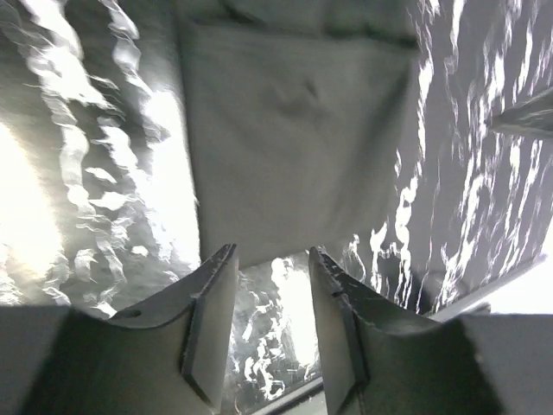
Query: lateral offset of the grey-looking cloth near <296, 105> from the gripper fingers? Report lengths in cm.
Result: right 1.7 cm
Query: What distance along the pointing axis separates the jaws from the grey-looking cloth near <296, 105>? Report lengths in cm.
Result: 17.1 cm
